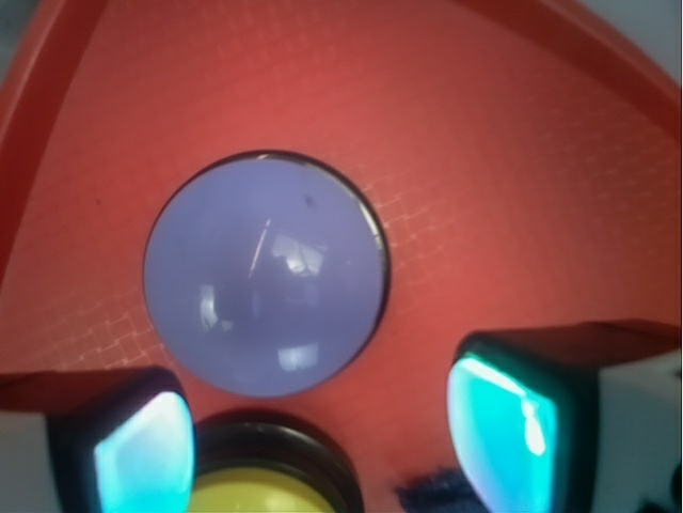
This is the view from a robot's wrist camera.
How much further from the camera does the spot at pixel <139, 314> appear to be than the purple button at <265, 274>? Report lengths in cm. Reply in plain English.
Roughly 3.3 centimetres farther from the camera.
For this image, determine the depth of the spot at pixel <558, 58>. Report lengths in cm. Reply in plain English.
13.7 centimetres, roughly.
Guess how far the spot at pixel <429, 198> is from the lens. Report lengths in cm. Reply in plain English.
The spot at pixel <429, 198> sits about 13.6 centimetres away.
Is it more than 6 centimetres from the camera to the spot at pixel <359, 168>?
Yes.
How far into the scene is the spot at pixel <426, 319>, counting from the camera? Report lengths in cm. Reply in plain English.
That's 13.8 centimetres.
